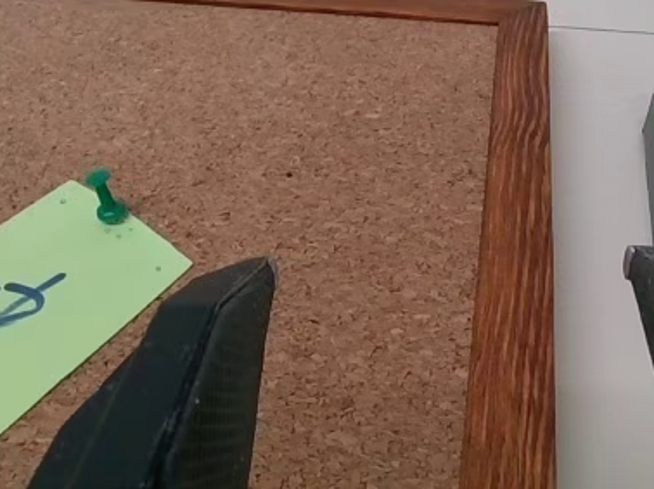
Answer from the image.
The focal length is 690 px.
the depth at the green pushpin at column 102, row 194? Report lengths in centimetres. No need to be exact. Just the number.
18
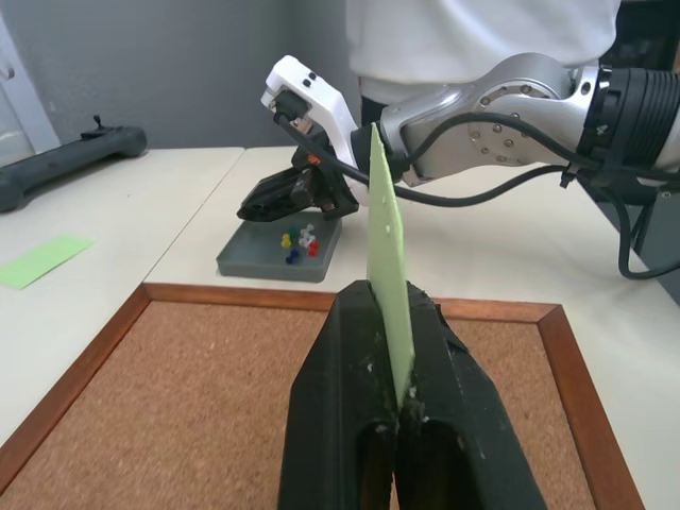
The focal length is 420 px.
the depth at the point at column 599, row 128? Report lengths in centimetres. No need to be exact. Just the number.
24
